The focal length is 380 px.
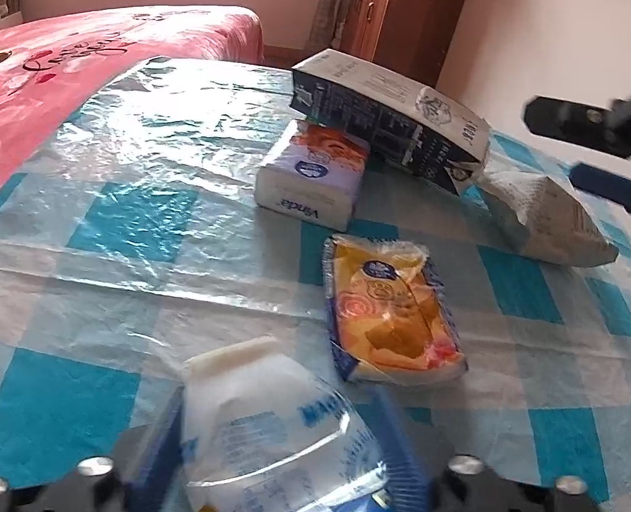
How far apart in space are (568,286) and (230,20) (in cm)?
127.3

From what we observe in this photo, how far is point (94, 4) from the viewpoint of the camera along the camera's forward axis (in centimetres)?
187.8

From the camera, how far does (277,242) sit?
0.185 metres

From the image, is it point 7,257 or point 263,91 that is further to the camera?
point 263,91

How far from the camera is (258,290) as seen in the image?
0.162 metres

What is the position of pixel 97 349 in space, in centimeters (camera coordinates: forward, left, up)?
(12.2, 8.2, -3.4)

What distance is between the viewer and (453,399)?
0.476ft

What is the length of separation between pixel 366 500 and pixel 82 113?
30.5cm

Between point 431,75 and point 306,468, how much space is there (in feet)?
5.609

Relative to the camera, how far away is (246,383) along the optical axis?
0.105 m

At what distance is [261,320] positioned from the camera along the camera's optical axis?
0.495 ft

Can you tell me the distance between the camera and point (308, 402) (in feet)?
0.341

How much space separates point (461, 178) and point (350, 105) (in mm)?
81

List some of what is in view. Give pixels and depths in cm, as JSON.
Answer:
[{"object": "brown cabinet", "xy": [405, 10], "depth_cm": 126.6}, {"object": "flattened milk carton", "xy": [392, 109], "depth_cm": 21.2}, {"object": "blue-and-white checked table", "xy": [71, 264], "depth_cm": 14.6}, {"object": "tissue pack", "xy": [315, 177], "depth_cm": 18.7}, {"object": "orange snack packet", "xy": [389, 313], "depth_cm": 15.3}, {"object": "white bag", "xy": [547, 214], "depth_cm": 23.7}]

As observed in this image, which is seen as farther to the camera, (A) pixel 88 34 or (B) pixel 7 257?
(A) pixel 88 34

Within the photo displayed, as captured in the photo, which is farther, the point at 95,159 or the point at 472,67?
the point at 472,67

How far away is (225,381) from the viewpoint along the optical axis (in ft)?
0.345

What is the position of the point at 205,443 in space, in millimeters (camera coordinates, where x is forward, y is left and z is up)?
(91, 30, -51)
